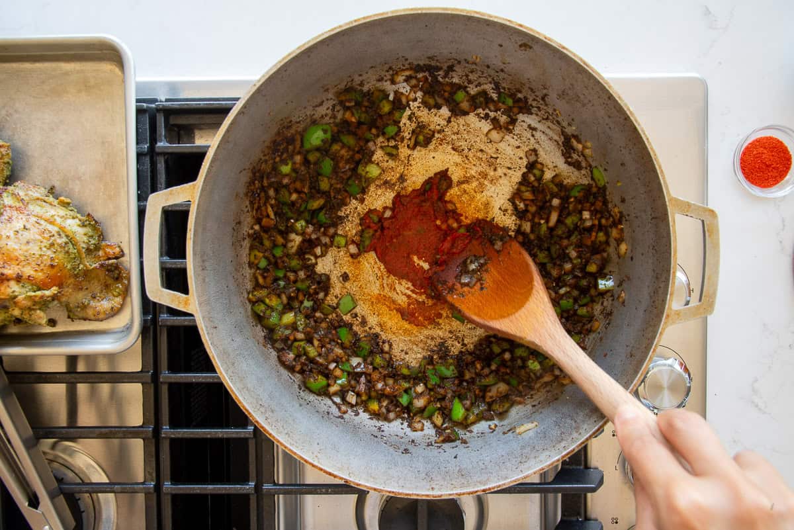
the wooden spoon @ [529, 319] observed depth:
57.1 cm
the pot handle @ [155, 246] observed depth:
51.5 cm
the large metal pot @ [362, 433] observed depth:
60.0 cm
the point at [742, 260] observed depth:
64.5 cm
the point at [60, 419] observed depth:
60.8 cm
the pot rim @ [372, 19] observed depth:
50.5 cm
